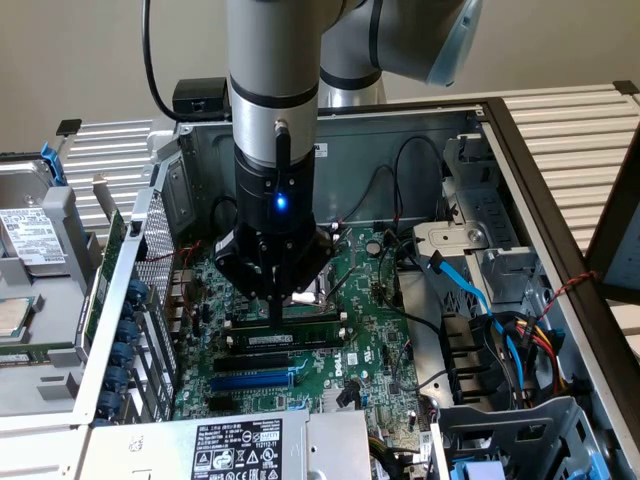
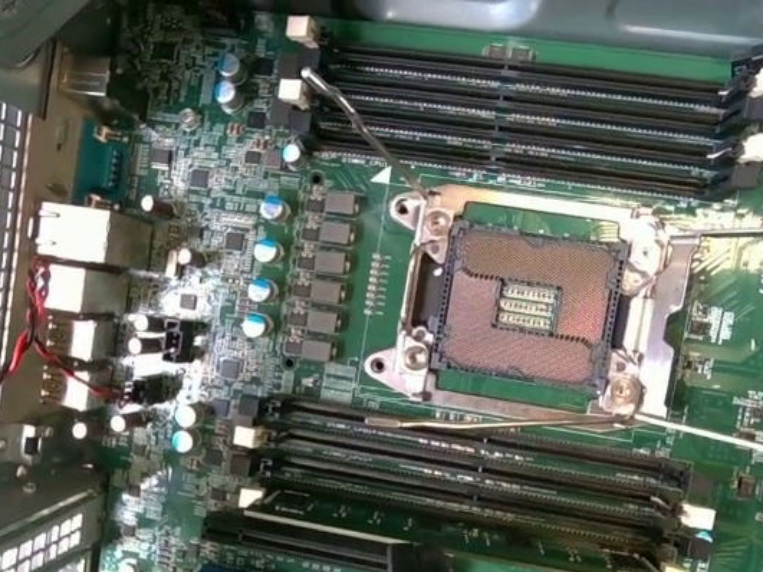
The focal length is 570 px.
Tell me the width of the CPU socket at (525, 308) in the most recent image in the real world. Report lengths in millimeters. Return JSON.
{"result_mm": 58}

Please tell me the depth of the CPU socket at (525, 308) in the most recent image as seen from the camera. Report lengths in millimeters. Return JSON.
{"result_mm": 195}

